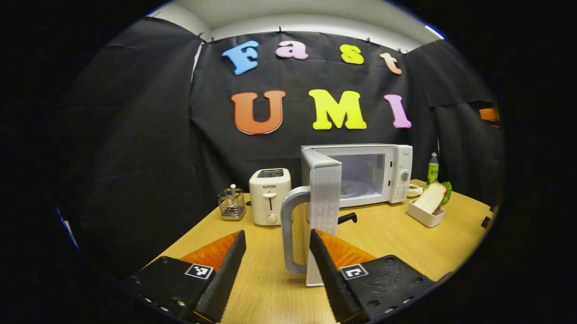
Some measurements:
> Measure the straight-line distance from pixel x=330, y=93 to pixel x=361, y=256.
A) 97 centimeters B) 33 centimeters C) 56 centimeters D) 19 centimeters
A
> Seen from the camera, which is farther off, pixel x=361, y=256 or pixel x=180, y=92?
A) pixel x=361, y=256 B) pixel x=180, y=92
B
> how far between pixel x=347, y=264 and pixel x=204, y=64
A) 123 centimeters B) 45 centimeters C) 75 centimeters
A
> Can you estimate how far pixel x=183, y=209 is from pixel x=339, y=144?
A) 97 centimeters B) 151 centimeters
A
